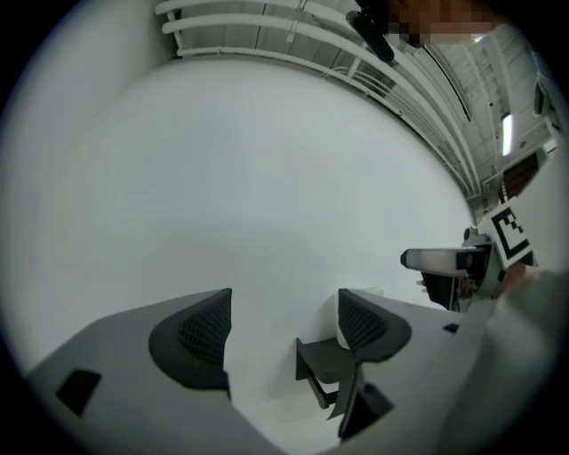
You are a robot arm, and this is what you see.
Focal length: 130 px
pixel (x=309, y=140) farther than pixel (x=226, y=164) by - 0.082 m.
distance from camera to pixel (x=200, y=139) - 0.237 m.
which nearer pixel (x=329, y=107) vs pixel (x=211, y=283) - Pixel (x=211, y=283).
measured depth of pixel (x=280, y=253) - 0.215 m.
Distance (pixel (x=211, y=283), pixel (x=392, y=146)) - 0.839 m.
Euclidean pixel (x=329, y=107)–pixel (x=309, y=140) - 0.309 m.
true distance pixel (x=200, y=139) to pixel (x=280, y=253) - 0.299 m.
